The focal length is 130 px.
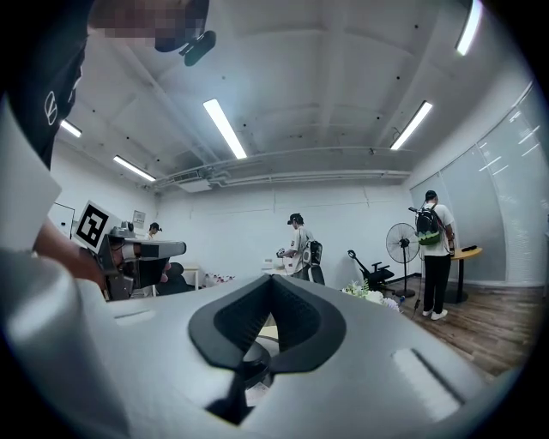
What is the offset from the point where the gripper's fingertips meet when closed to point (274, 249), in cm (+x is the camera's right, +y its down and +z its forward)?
(1.7, 77.1, 293.3)

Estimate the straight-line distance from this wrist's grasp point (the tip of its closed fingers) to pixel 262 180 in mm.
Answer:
3078

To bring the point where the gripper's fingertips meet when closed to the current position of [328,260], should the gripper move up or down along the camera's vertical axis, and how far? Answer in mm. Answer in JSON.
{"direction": "down", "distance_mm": 1016}

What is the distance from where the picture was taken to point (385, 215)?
2.84 m

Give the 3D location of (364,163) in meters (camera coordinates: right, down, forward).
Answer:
(2.656, -1.499, 3.160)

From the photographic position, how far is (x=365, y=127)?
2473mm

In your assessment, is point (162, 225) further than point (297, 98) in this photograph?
Yes

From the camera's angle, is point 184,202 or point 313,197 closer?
point 313,197

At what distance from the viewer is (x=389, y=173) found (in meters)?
2.61

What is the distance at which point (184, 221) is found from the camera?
366.6 cm

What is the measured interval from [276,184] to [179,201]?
3.40 metres

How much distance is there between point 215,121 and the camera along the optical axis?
4.869 feet

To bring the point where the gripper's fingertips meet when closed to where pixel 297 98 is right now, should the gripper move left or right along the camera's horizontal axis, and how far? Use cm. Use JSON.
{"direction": "right", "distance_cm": 46.5}

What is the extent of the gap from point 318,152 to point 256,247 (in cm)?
300.8

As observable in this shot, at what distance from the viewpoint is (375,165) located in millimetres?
3082

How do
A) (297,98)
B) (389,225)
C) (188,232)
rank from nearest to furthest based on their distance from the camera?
1. (297,98)
2. (389,225)
3. (188,232)

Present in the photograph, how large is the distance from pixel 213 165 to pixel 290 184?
79.63 inches

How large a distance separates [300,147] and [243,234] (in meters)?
2.82

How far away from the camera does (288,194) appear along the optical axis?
3.41m

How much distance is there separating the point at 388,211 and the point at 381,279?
188.3 cm

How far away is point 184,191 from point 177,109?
290.9 cm

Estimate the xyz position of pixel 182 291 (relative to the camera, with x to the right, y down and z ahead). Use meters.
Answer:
(-0.961, 0.804, 1.077)

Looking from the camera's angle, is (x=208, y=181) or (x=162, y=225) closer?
(x=208, y=181)

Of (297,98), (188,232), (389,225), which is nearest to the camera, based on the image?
(297,98)

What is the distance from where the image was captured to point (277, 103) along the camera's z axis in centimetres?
208.8

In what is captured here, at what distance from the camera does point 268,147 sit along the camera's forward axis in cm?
322.5

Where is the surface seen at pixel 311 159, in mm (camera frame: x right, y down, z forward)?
(1105, -1617, 3494)
